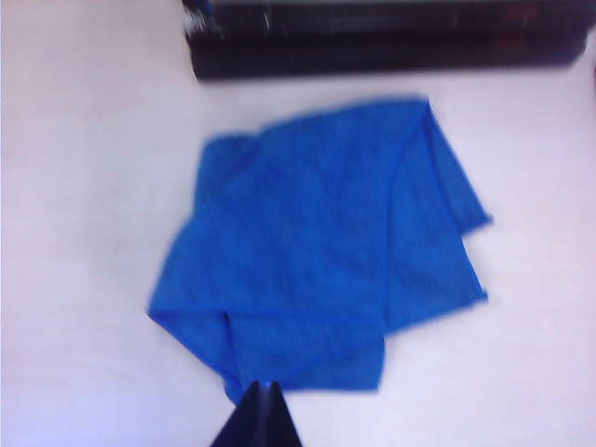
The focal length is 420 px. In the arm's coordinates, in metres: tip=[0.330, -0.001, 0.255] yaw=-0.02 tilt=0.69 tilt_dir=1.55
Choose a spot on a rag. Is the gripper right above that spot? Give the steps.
Rag: pixel (317, 252)
Spot straight below the gripper: (293, 319)
Gap right in the image ≈ 0.015 m
Gap up in the image ≈ 0.044 m
Image right, in the arm's axes = (cos(yaw), sin(yaw)) = (cos(-0.02), sin(-0.02)) = (1.000, -0.020)
Image up, in the arm's axes = (-sin(yaw), cos(yaw)) = (0.020, 1.000)
Move = gap right × image right + gap up × image up = 0.015 × (1.000, -0.020) + 0.044 × (0.020, 1.000) = (0.016, 0.044) m
Target = tip + move = (0.330, -0.001) + (0.016, 0.044) = (0.346, 0.043) m
Length of the move = √(0.016² + 0.044²) = 0.047 m
Lined up (within 0.02 m)? 0.047 ≥ 0.02, so no
